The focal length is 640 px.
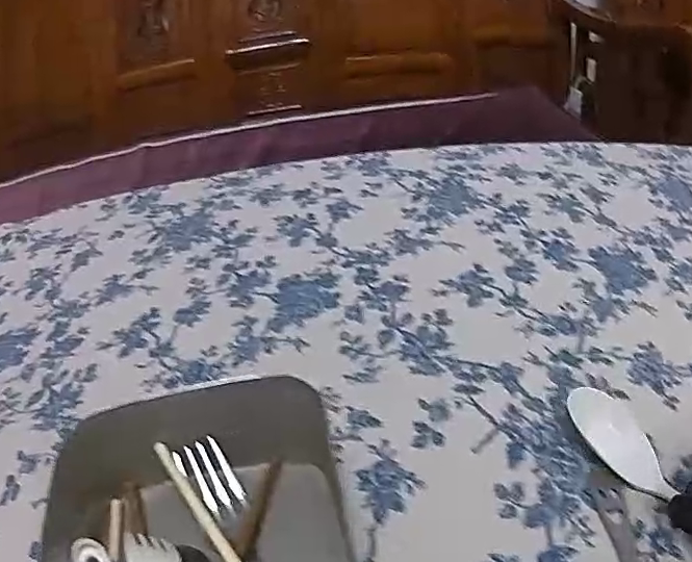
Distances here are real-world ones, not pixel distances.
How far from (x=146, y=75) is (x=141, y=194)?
68.1 cm

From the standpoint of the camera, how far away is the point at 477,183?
589 millimetres

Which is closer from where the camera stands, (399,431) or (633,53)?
(399,431)

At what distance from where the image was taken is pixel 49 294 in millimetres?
500

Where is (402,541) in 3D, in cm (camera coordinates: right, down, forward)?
(2.3, 11.2, 26.0)

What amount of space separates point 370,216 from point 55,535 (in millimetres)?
375

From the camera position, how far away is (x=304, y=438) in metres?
0.294

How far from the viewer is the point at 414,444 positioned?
310 mm

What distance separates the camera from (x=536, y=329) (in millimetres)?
384

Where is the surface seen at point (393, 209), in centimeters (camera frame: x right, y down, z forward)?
(3.9, -6.2, 55.0)

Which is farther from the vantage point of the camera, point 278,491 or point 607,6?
point 607,6

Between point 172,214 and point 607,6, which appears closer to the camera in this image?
point 172,214

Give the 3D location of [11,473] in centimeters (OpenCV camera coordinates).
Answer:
(-19.5, 9.5, 32.1)

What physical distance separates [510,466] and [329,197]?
34.9 centimetres

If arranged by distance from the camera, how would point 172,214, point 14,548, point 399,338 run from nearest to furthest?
1. point 14,548
2. point 399,338
3. point 172,214

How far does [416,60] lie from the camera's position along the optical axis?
1247mm

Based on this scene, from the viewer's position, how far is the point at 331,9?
3.983 ft

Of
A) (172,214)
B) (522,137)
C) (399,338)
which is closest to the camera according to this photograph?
(399,338)

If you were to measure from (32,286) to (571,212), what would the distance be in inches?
18.43

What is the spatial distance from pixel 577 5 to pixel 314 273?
953mm

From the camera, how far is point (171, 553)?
0.795 ft

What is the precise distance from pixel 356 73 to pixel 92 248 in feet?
2.696

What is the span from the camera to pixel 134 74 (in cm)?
121.6
